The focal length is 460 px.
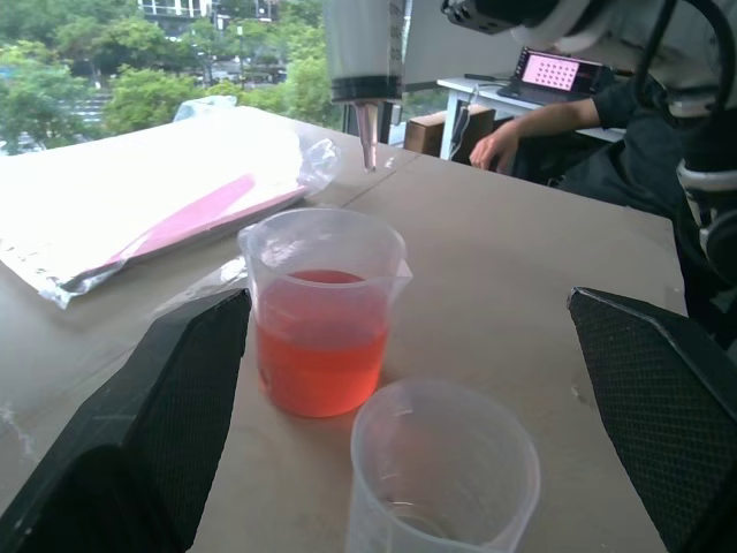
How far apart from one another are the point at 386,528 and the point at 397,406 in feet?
0.217

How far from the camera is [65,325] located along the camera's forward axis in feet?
1.116

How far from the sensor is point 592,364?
0.294 ft

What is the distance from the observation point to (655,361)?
2.79 inches

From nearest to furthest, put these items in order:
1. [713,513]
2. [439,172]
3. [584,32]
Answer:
[713,513]
[584,32]
[439,172]

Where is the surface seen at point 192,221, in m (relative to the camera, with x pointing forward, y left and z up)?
(0.447, 0.176, 0.058)

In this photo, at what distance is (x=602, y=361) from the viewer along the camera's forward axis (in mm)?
85

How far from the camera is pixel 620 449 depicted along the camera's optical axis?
0.263 feet

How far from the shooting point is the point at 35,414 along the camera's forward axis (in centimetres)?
27.1

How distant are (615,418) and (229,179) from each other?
52.7cm

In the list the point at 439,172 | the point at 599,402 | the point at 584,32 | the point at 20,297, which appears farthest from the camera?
the point at 439,172

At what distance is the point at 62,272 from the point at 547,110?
1.021 m

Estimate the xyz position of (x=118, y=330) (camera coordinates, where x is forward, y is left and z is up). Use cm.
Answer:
(34.0, 19.1, -3.7)

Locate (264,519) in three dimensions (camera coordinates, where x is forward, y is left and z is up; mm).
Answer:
(229, 55, -120)

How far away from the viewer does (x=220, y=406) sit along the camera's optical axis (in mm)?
80

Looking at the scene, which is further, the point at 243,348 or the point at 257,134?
the point at 257,134

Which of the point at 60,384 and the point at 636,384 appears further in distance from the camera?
the point at 60,384

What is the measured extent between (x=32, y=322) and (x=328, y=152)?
0.356 meters

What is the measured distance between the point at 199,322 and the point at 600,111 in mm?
1232

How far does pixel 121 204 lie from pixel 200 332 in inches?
18.46

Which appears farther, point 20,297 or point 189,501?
point 20,297

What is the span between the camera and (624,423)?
0.078m

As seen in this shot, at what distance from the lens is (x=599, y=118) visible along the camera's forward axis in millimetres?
1095
